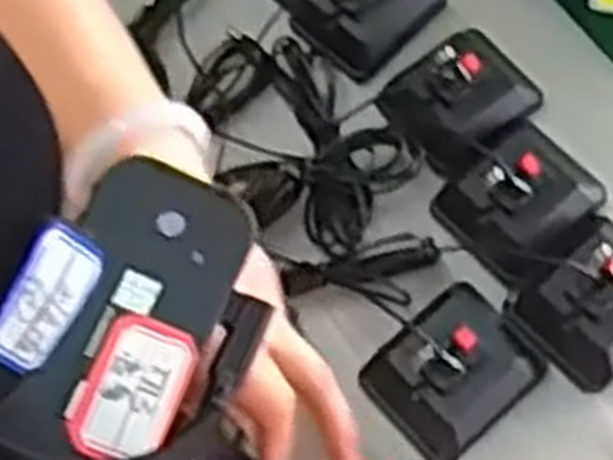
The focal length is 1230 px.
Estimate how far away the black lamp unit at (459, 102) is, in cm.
69.7
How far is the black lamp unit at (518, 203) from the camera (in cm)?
65.5
